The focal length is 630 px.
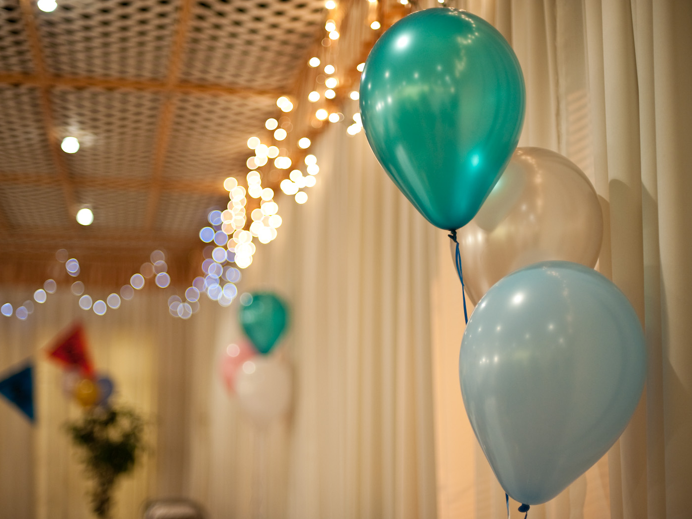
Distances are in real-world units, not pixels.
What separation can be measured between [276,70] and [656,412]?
120 inches

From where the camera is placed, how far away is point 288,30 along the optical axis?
332 cm

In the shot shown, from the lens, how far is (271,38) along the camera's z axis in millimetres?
3375

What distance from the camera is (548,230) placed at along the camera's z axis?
1288 millimetres

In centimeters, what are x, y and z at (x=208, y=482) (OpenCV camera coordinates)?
(-159, 258, 721)

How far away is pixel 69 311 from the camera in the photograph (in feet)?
27.4

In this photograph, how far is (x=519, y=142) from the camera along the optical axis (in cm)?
183

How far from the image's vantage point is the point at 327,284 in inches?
150

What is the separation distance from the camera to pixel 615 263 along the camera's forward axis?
1.34 m

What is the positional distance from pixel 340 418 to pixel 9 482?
6.43 m

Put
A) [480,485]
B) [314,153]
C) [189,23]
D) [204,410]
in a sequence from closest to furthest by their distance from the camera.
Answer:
[480,485]
[189,23]
[314,153]
[204,410]

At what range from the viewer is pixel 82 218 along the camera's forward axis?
21.0ft

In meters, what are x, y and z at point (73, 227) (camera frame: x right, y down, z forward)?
(-2.98, -0.35, 6.83)

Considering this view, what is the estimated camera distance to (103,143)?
464 centimetres

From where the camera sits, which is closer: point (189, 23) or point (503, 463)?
point (503, 463)

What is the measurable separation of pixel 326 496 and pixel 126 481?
561cm

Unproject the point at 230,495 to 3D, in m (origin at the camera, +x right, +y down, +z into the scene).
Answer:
(-1.16, 2.38, 6.31)

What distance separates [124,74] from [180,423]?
230 inches

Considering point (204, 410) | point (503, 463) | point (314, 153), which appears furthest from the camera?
point (204, 410)

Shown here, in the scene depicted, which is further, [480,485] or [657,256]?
[480,485]

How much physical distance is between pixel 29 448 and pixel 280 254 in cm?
511

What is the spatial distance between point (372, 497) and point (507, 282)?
193 centimetres
